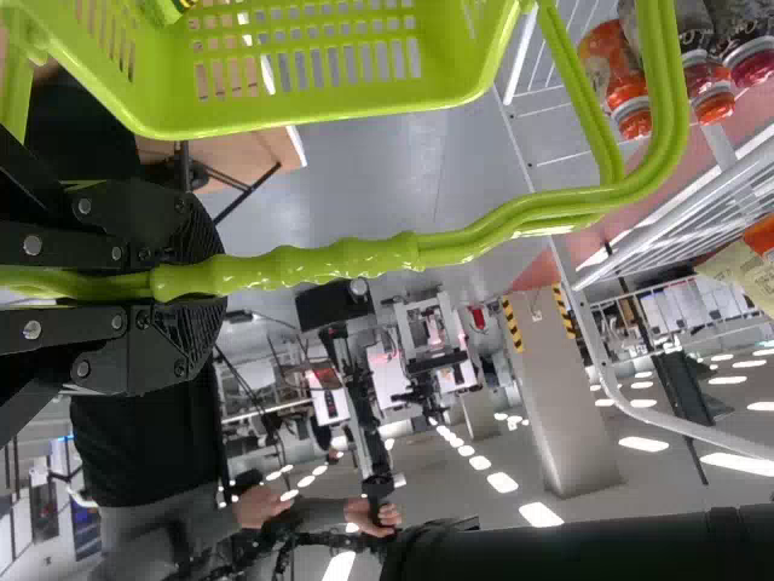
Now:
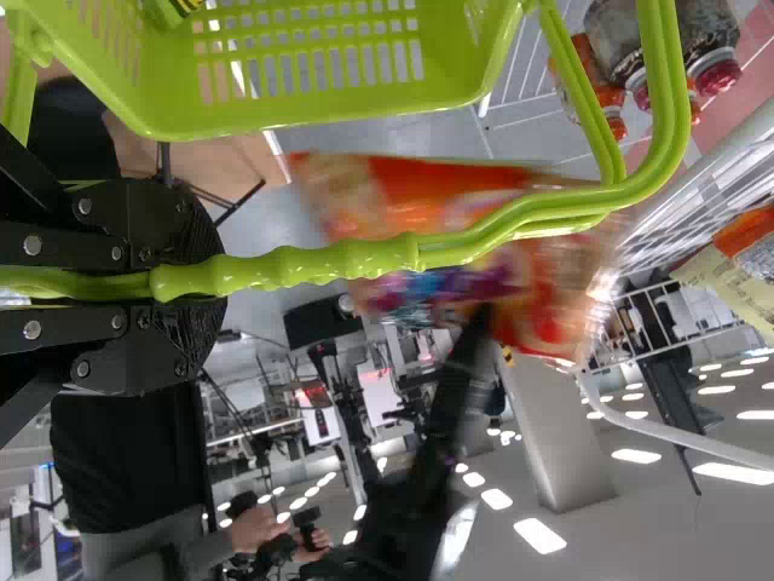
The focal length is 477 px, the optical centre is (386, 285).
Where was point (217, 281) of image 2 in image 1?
moved
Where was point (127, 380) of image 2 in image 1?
on the gripper
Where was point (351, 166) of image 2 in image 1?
moved
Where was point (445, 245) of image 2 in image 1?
moved
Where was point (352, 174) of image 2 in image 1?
moved
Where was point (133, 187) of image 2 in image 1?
on the gripper
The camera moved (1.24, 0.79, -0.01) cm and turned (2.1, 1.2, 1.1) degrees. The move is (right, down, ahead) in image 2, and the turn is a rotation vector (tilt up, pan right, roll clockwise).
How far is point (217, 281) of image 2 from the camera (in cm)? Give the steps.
Same point in image 1: it moved, so can't triangulate
Depth by eye ≈ 14.2 cm
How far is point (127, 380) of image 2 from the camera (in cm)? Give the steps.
Same point in image 1: it moves with the camera, so can't triangulate
Depth by eye ≈ 13.6 cm
